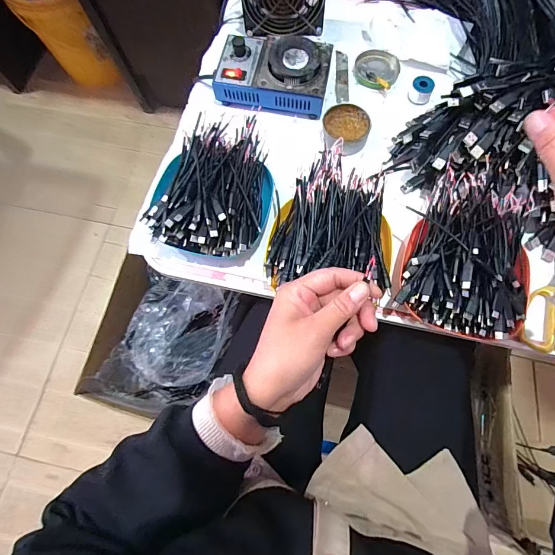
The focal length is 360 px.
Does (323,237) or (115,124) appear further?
(115,124)

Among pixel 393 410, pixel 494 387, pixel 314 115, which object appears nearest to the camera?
pixel 393 410

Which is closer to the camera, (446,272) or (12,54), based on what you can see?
(446,272)

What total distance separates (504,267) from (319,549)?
0.987 ft

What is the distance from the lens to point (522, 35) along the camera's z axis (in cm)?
44.5

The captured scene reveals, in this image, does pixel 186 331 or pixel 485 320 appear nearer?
pixel 485 320

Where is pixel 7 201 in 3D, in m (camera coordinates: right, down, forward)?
(-0.846, -0.242, 1.159)

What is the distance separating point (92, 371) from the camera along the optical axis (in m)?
0.71

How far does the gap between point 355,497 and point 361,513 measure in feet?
0.06

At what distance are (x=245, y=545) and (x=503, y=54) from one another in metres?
0.61

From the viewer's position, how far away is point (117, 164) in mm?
1144

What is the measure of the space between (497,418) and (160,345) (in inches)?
21.65

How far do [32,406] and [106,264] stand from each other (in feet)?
1.29

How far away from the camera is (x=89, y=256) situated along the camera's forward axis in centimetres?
104.2

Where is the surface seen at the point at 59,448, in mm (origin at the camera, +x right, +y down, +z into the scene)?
(-507, 397, 890)

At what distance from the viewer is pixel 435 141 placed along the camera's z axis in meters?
0.44

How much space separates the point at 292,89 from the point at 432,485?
19.66 inches

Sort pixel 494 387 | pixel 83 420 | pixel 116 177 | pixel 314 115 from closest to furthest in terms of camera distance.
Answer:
pixel 314 115 → pixel 494 387 → pixel 83 420 → pixel 116 177

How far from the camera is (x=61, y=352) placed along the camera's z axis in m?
0.97

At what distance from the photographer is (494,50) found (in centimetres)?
45.1

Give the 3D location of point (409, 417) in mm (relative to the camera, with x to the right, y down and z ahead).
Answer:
(151, 158, 410)

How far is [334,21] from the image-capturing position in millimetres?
545

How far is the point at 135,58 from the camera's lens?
99.2 cm
